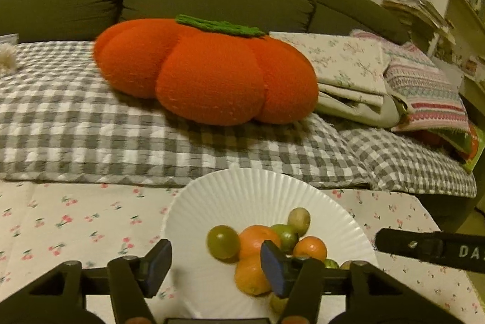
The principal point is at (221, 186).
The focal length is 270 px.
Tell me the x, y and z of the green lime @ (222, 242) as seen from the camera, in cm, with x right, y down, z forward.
(0.5, 5.0, 22.2)
